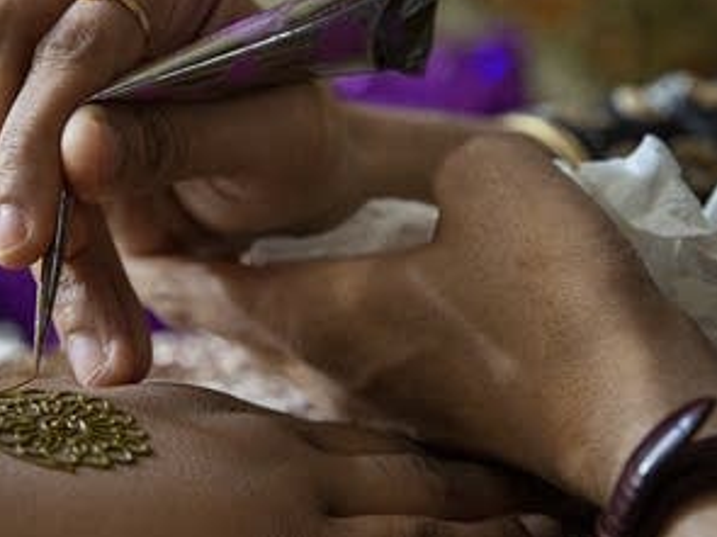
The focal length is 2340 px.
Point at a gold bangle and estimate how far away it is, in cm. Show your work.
Position in the image: (545, 134)
Edge pixels: (504, 115), (586, 156)
Apparent size = √((586 - 504)² + (156 - 115)²) = 92 px
True size ≈ 3.2 cm
Distance = focal length × true size / apparent size = 2340 × 3.2 / 92 = 81.4 cm
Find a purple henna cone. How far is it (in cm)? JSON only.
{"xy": [307, 35], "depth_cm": 56.3}
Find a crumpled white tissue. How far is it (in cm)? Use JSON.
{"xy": [698, 251], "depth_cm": 59.4}
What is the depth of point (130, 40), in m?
0.595
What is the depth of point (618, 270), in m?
0.569
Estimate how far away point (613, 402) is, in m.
0.546
